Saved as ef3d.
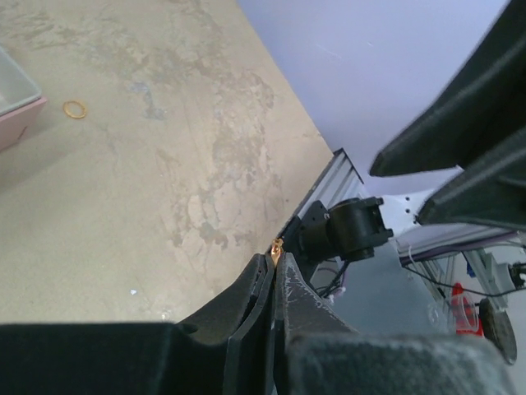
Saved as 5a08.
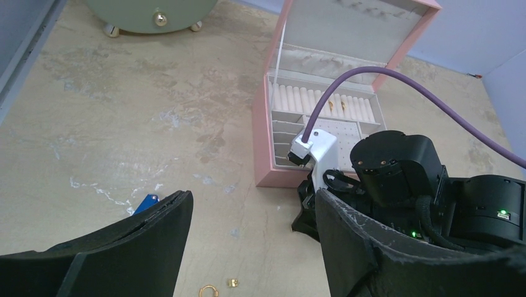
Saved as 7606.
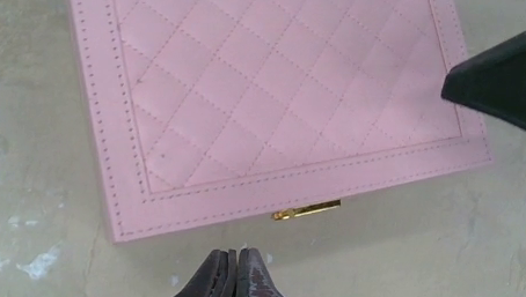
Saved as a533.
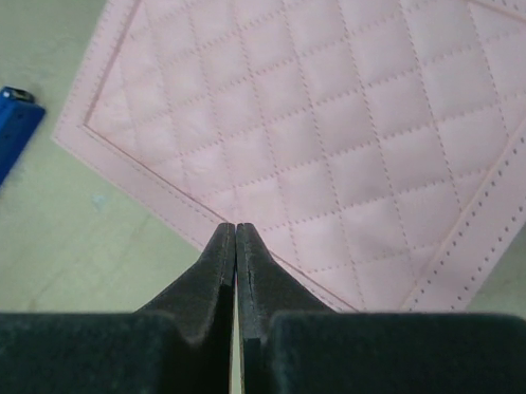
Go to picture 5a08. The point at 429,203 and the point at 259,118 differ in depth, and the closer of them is the point at 429,203.
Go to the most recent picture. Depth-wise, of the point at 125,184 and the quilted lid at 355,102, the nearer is the quilted lid at 355,102.
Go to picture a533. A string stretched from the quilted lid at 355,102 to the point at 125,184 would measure 12.8 cm.
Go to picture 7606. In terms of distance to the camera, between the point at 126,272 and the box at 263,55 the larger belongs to the point at 126,272.
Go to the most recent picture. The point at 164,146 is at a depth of 23.8 cm.
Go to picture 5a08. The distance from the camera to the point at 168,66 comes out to 48.7 cm.
